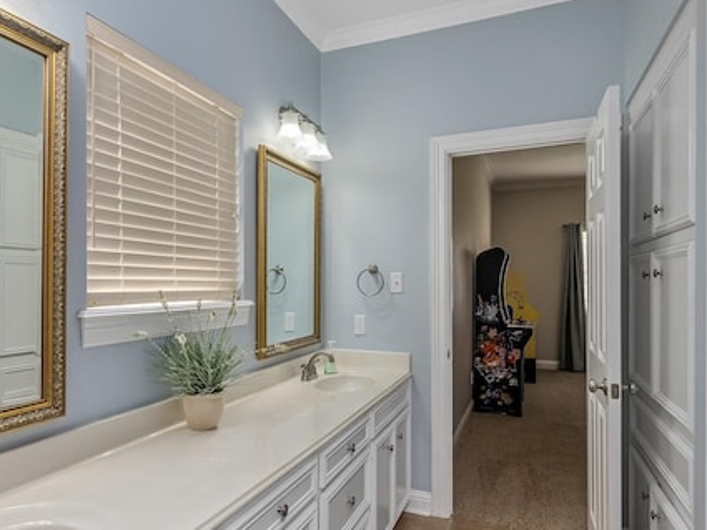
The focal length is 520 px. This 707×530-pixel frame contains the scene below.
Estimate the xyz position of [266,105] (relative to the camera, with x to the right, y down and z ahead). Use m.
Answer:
(-0.42, -0.76, 2.47)

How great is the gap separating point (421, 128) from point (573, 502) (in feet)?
7.46

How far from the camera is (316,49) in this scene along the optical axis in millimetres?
3040

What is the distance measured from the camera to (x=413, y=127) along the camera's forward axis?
2927 mm

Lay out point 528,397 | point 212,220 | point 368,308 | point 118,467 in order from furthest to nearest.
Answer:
point 528,397
point 368,308
point 212,220
point 118,467

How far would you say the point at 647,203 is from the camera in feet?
6.80

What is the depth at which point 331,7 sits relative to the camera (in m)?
2.79

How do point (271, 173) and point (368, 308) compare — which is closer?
point (271, 173)

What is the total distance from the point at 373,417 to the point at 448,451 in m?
0.86

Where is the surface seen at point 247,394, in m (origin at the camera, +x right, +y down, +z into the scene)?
(-0.46, 0.56, 2.17)

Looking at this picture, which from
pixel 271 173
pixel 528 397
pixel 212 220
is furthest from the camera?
pixel 528 397

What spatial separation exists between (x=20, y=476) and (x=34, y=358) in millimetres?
283

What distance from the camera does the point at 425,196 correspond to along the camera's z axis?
2.88 meters

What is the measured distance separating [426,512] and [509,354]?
2640 mm

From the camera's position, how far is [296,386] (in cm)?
244

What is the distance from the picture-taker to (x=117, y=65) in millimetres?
1559

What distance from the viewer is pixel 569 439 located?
4.29 m

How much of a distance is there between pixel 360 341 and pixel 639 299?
1.37 meters

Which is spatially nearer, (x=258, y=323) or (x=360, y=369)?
(x=258, y=323)

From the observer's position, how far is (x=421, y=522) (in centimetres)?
273

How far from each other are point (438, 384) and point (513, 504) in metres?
0.86

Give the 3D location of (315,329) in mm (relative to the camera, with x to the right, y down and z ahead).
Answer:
(-222, 367, 2888)

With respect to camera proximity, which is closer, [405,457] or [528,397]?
[405,457]
